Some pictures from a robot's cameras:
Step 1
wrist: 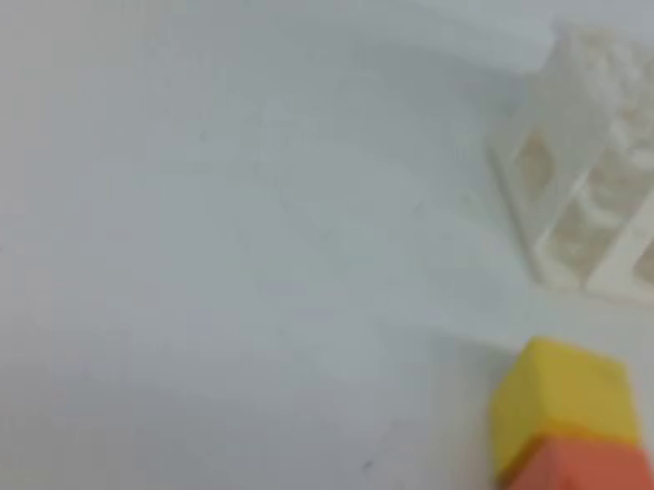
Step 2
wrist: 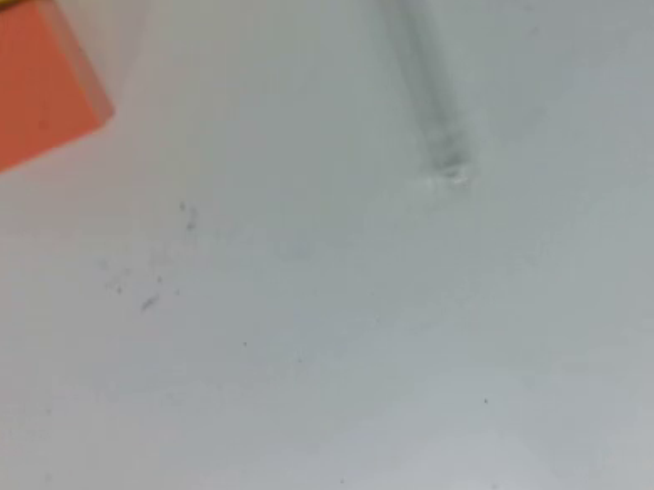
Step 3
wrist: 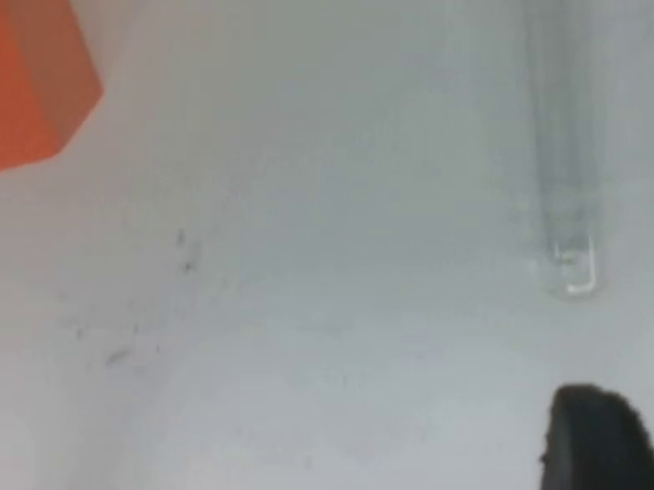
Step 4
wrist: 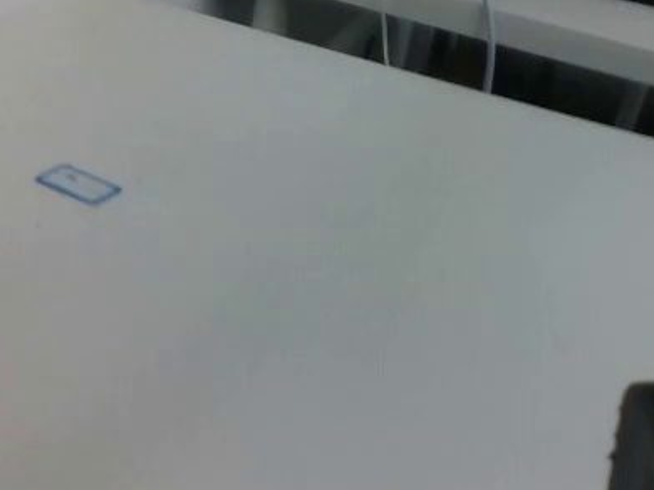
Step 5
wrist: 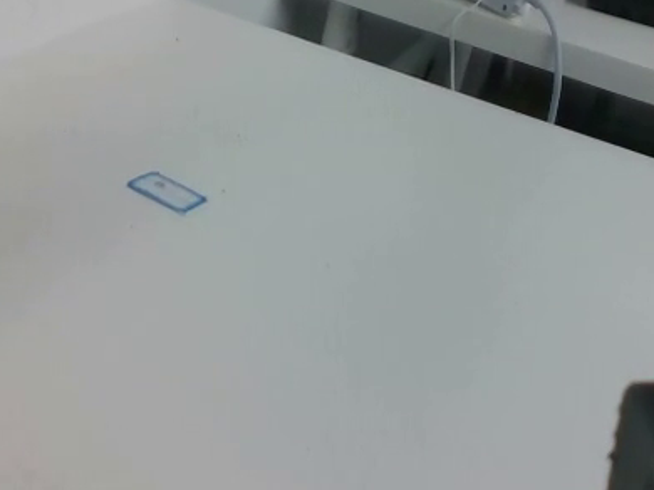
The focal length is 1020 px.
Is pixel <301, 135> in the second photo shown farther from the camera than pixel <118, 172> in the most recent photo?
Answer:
No.
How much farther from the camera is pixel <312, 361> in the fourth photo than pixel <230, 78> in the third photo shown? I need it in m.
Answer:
0.224 m.
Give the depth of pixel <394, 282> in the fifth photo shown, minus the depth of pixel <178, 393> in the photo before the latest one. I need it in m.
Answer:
0.147 m.
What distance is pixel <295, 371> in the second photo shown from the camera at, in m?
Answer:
0.322 m.
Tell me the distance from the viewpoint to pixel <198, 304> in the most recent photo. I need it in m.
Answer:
0.500 m.
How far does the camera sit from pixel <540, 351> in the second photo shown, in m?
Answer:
0.321 m.
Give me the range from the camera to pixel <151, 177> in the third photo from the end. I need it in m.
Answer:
0.224 m.
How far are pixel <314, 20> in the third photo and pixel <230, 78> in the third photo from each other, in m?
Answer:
0.022 m.
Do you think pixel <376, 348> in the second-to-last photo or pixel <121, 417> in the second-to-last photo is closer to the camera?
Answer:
Pixel <121, 417> in the second-to-last photo.
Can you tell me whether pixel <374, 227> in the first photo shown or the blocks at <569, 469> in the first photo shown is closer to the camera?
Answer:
The blocks at <569, 469> in the first photo shown.
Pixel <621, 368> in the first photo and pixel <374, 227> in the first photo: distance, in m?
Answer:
0.132 m.
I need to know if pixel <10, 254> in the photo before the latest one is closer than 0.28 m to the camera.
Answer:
No.
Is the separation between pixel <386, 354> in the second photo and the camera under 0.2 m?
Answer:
No.
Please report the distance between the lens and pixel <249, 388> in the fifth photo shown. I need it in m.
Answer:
0.454 m.
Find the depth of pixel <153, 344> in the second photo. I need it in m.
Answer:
0.320 m.
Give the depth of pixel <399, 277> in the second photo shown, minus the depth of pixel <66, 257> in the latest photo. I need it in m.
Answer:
-0.193 m.
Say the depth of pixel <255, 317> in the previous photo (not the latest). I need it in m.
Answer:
0.460 m.
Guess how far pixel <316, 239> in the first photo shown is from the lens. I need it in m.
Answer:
0.424 m.
